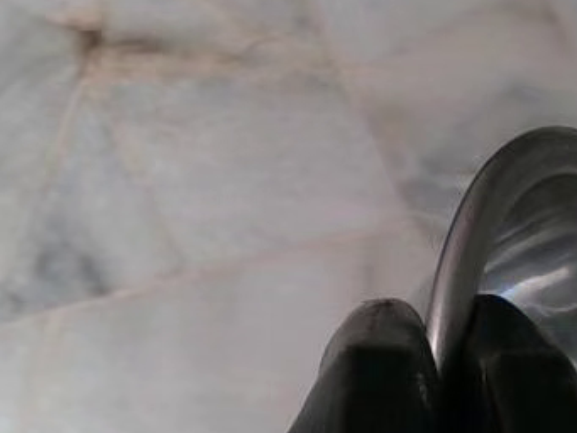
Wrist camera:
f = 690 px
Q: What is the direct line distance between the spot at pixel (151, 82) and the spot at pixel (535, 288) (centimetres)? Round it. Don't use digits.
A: sixty-six centimetres
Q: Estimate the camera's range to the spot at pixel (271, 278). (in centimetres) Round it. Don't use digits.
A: seventy-one centimetres
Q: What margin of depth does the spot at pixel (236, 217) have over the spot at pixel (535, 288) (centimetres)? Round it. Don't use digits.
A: fifty-seven centimetres
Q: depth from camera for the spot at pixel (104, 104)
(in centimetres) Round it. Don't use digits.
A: seventy-six centimetres
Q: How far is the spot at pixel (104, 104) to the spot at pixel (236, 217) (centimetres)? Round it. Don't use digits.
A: eighteen centimetres
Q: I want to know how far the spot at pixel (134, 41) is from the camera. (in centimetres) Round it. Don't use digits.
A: seventy-eight centimetres
